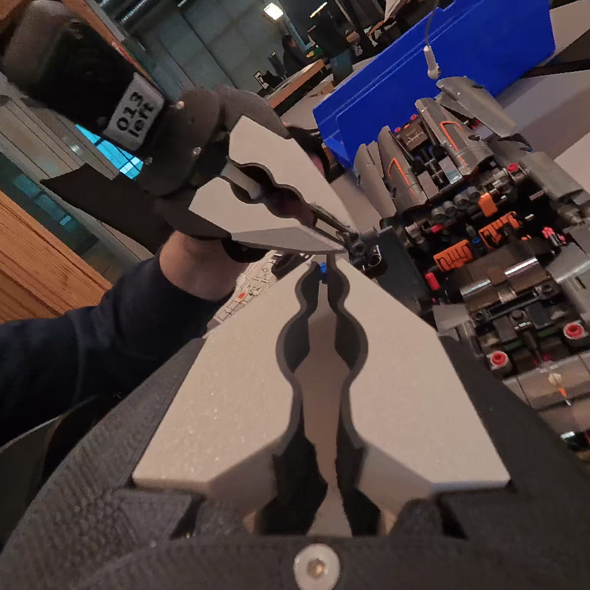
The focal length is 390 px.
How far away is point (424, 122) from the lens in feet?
0.949

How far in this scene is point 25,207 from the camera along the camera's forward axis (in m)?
4.127

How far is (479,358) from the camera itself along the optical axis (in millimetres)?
170

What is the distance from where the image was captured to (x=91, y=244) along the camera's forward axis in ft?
14.997

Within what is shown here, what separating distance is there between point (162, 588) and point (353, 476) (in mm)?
37

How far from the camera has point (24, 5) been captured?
13.856ft

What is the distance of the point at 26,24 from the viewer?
18.9cm

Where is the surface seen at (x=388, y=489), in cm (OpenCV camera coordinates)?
(1.7, 3.5, 6.8)

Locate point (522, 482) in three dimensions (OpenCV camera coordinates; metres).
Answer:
(0.038, 0.031, 0.061)

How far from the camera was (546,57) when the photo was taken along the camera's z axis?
1.520 ft

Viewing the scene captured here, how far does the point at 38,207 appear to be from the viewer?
425.4 cm

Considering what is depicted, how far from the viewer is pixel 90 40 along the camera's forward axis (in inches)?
7.83

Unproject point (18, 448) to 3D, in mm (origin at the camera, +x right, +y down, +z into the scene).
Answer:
(-214, 122, 323)
